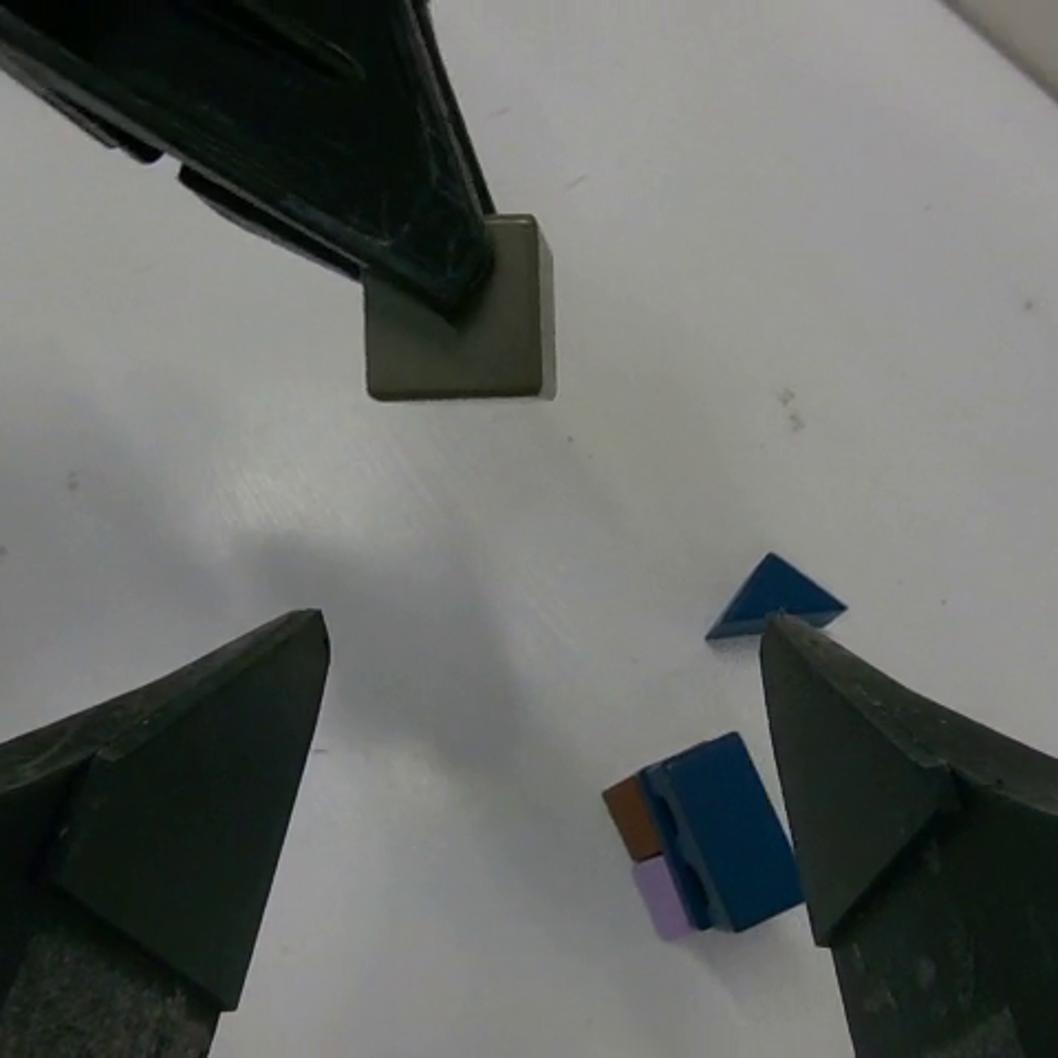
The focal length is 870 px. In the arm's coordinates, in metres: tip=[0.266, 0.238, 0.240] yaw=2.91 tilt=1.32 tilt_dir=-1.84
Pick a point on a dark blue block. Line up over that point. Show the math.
Dark blue block: pixel (726, 847)
Spot straight below the gripper: (487, 808)
Gap right in the image ~ 0.077 m
Gap up in the image ~ -0.020 m
Image right, in the arm's axes = (cos(yaw), sin(yaw)) = (cos(2.91), sin(2.91)) = (-0.973, 0.230)
Image up, in the arm's axes = (-sin(yaw), cos(yaw)) = (-0.230, -0.973)
Move = gap right * image right + gap up * image up = 0.077 * (-0.973, 0.230) + (-0.020) * (-0.230, -0.973) = (-0.070, 0.037) m
New position = tip + move = (0.266, 0.238) + (-0.070, 0.037) = (0.196, 0.275) m
Distance to move = sqrt((-0.070)**2 + 0.037**2) = 0.079 m
Already lined up (within 0.02 m)? 0.079 >= 0.02, so no
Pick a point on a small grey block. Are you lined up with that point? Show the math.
Small grey block: pixel (492, 351)
Spot straight below the gripper: (487, 808)
Gap right in the image ~ -0.011 m
Gap up in the image ~ 0.038 m
Image right, in the arm's axes = (cos(yaw), sin(yaw)) = (cos(2.91), sin(2.91)) = (-0.973, 0.230)
Image up, in the arm's axes = (-sin(yaw), cos(yaw)) = (-0.230, -0.973)
Move = gap right * image right + gap up * image up = -0.011 * (-0.973, 0.230) + 0.038 * (-0.230, -0.973) = (0.002, -0.040) m
New position = tip + move = (0.266, 0.238) + (0.002, -0.040) = (0.268, 0.198) m
Distance to move = sqrt(0.002**2 + (-0.040)**2) = 0.040 m
Lined up (within 0.02 m)? 0.040 >= 0.02, so no
